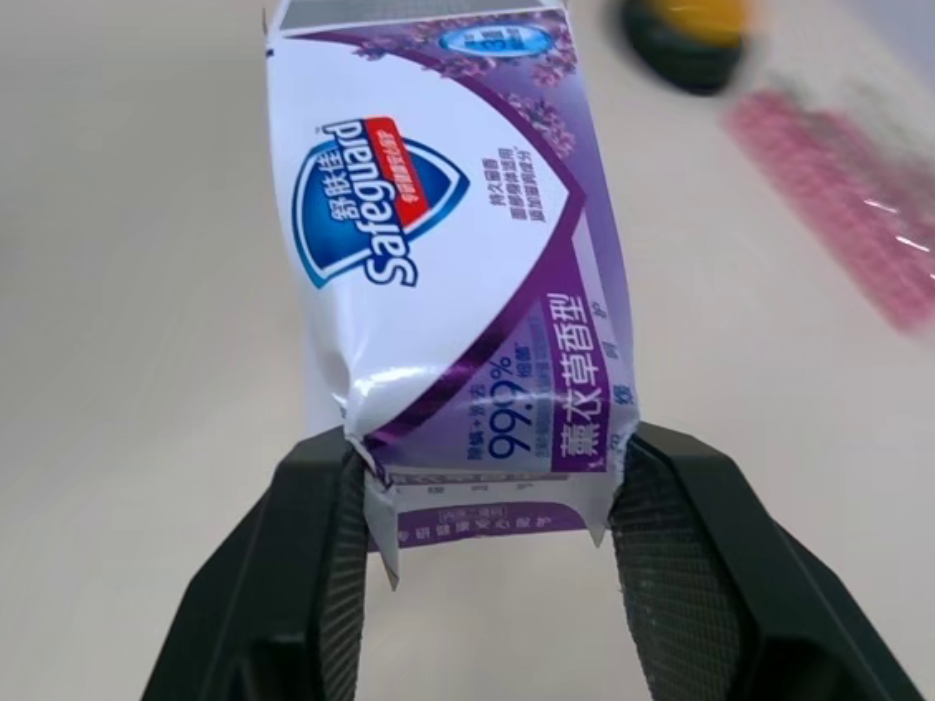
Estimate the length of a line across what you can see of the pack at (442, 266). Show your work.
Real size ≈ 4.7 cm
Edge pixels: (303, 298), (615, 228)
Size in pixels = √((615 − 303)² + (298 − 228)²) = 320 px
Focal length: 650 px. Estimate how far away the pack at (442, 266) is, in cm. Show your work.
Distance from the camera = focal length × real size ÷ size in pixels = 650 × 4.7 ÷ 320 = 9.5 cm
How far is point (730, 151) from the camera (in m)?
0.31
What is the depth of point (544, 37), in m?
0.12
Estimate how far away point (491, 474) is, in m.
0.09
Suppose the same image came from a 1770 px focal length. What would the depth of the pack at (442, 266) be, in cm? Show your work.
Distance from the camera = focal length × real size ÷ size in pixels = 1770 × 4.7 ÷ 320 = 26.0 cm
